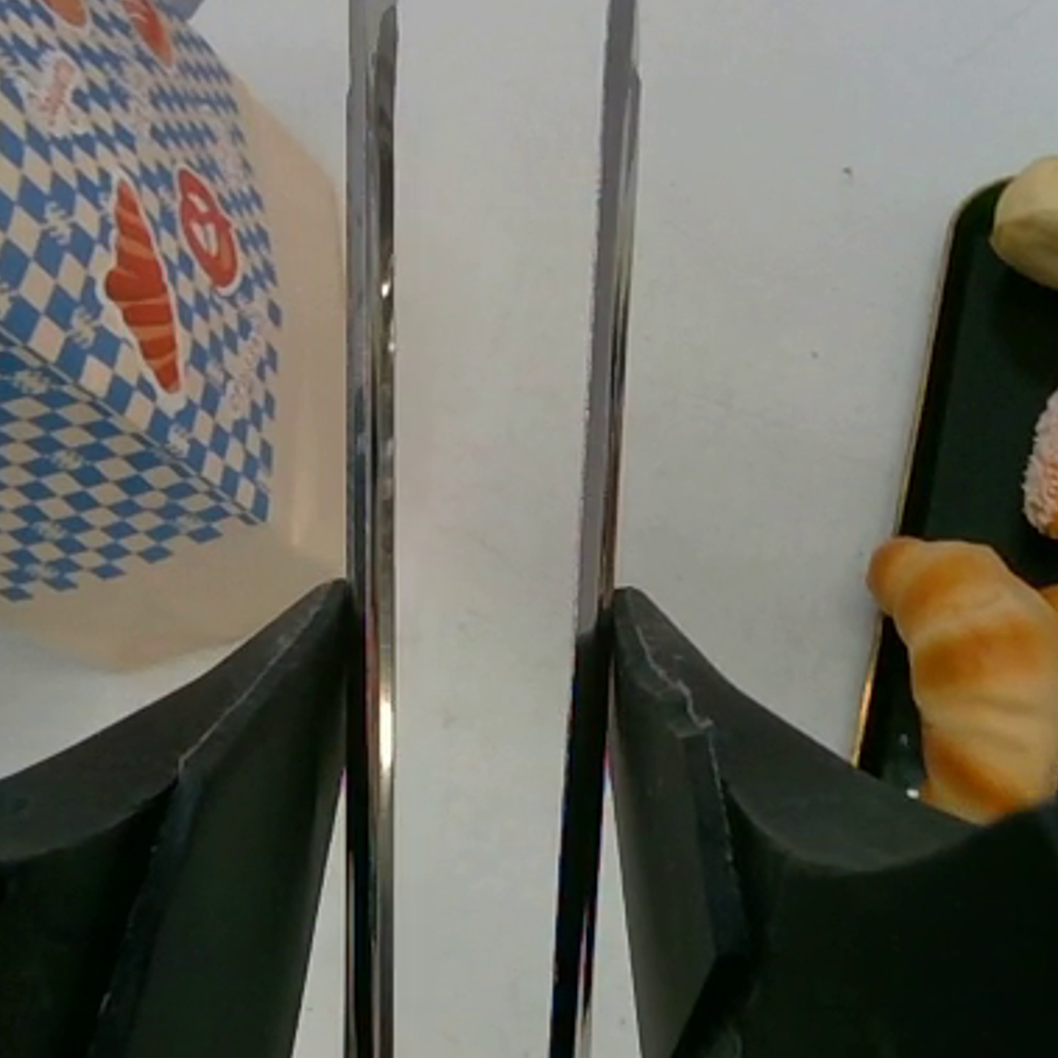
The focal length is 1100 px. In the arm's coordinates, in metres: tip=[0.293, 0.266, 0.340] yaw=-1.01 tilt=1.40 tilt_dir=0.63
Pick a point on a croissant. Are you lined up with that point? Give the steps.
Croissant: at (992, 665)
Going straight down, the gripper lands at: (802, 916)
Gap right in the picture ≈ 0.078 m
Gap up in the picture ≈ 0.063 m
Picture right, in the arm's axes = (cos(yaw), sin(yaw)) = (cos(-1.01), sin(-1.01)) = (0.532, -0.847)
Picture up, in the arm's axes = (-sin(yaw), cos(yaw)) = (0.847, 0.532)
Move = gap right × picture right + gap up × picture up = 0.078 × (0.532, -0.847) + 0.063 × (0.847, 0.532) = (0.095, -0.033) m
Target = tip + move = (0.293, 0.266) + (0.095, -0.033) = (0.388, 0.233) m
Length of the move = √(0.095² + (-0.033)²) = 0.101 m
Lined up (within 0.02 m)? 0.101 ≥ 0.02, so no
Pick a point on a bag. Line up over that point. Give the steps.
Bag: at (26, 364)
Going straight down, the gripper lands at: (802, 916)
Gap right in the picture ≈ -0.187 m
Gap up in the picture ≈ 0.137 m
Picture right, in the arm's axes = (cos(yaw), sin(yaw)) = (cos(-1.01), sin(-1.01)) = (0.532, -0.847)
Picture up, in the arm's axes = (-sin(yaw), cos(yaw)) = (0.847, 0.532)
Move = gap right × picture right + gap up × picture up = -0.187 × (0.532, -0.847) + 0.137 × (0.847, 0.532) = (0.017, 0.231) m
Target = tip + move = (0.293, 0.266) + (0.017, 0.231) = (0.310, 0.497) m
Length of the move = √(0.017² + 0.231²) = 0.232 m
Lined up before the move (within 0.02 m)? 0.232 ≥ 0.02, so no
